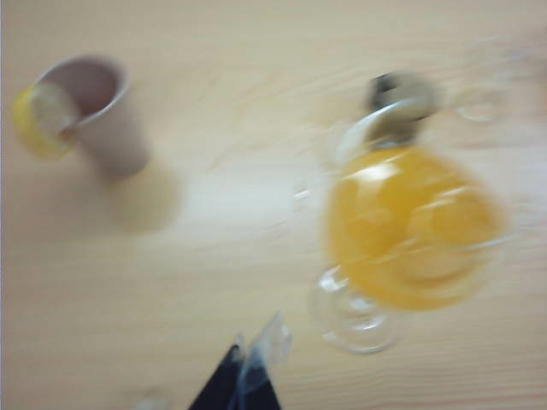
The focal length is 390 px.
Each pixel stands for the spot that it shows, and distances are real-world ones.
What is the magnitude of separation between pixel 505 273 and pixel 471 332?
61 millimetres

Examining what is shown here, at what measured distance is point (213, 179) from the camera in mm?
371

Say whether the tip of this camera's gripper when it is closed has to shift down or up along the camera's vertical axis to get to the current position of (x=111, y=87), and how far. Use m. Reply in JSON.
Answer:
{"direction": "up", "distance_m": 0.141}

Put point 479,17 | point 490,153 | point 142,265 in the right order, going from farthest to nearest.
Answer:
1. point 479,17
2. point 490,153
3. point 142,265

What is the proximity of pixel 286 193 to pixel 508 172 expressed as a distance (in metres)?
0.210

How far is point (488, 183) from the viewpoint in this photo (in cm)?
36.3

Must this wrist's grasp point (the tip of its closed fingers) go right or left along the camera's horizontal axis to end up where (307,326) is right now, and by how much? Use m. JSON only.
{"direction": "right", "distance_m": 0.030}

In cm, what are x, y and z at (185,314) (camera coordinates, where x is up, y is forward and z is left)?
(-8.6, 30.8, 7.5)

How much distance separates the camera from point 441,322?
0.301 meters

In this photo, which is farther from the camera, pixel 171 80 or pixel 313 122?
pixel 171 80

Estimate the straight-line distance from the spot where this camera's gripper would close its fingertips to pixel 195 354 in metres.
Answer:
0.218

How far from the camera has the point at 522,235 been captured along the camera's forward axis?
33.6cm

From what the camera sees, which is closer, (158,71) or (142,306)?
(142,306)

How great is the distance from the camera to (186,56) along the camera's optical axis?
0.457m

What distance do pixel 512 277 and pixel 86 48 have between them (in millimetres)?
511

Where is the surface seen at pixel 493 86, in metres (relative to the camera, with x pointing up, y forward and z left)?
(0.130, 0.424, -0.232)

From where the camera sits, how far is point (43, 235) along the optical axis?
346mm

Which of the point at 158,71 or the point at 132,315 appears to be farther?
the point at 158,71

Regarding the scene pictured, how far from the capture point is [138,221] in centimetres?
35.1

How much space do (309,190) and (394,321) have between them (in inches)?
5.32

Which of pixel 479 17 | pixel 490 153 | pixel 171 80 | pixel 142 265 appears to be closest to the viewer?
pixel 142 265

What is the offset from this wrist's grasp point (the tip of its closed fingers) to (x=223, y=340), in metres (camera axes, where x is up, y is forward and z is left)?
(-0.065, 0.203, 0.035)

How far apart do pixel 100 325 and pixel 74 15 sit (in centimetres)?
40.8

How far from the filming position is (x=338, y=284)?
1.039ft

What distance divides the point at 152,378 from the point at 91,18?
446 mm

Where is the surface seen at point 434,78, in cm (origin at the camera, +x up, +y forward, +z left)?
(14.2, 43.2, -17.0)

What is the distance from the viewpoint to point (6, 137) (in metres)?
0.402
